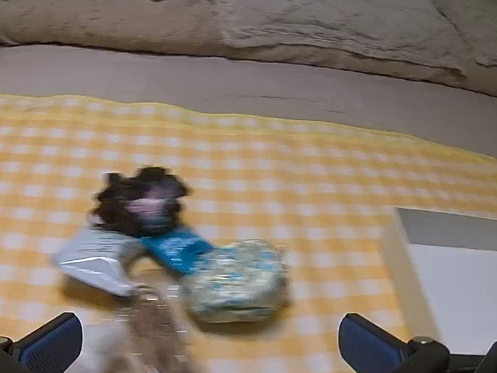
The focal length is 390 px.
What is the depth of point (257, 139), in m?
0.536
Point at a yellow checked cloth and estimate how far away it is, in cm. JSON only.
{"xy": [2, 169], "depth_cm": 41.1}
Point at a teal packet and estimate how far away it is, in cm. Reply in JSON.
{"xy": [177, 249], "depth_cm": 35.2}
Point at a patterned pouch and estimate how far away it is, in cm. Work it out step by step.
Position in the image: (238, 280)
Opposite edges: (181, 287), (288, 279)
Size in pixels = sqrt((288 - 181)^2 + (287 - 279)^2) = 107 px
True size ≈ 8.8 cm
Depth = focal length * true size / size in pixels = 390 * 8.8 / 107 = 32.1 cm
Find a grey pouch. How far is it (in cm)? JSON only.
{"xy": [94, 259], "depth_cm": 30.4}
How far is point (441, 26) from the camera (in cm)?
82.2
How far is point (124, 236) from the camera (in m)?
0.347
